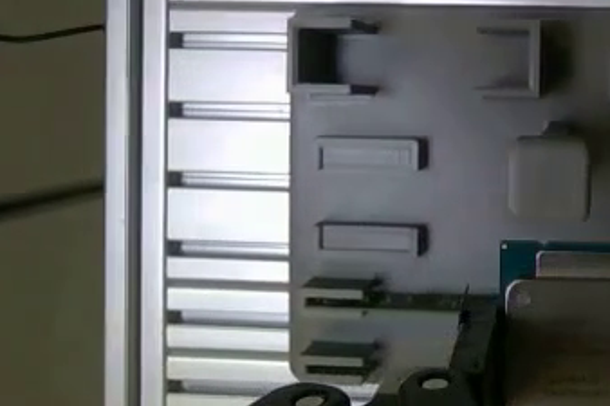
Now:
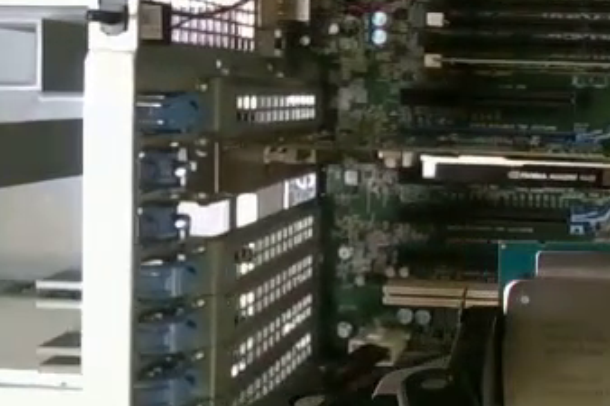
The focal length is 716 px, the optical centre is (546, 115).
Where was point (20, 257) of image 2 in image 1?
[463, 269]
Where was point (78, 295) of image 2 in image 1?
hidden
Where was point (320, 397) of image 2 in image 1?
on the gripper
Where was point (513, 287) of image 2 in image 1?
on the gripper
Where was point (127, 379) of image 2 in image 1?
out of view
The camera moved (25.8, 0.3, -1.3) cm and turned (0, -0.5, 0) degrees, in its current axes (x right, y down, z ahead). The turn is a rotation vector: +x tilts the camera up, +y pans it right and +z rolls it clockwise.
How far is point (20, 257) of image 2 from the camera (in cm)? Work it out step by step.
Match in image 1: (463, 269)
Lens distortion: too large to triangulate
Depth by eye: about 40.4 cm
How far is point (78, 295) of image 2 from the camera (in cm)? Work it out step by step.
Match in image 1: hidden, so can't triangulate
Depth by eye: about 38.2 cm
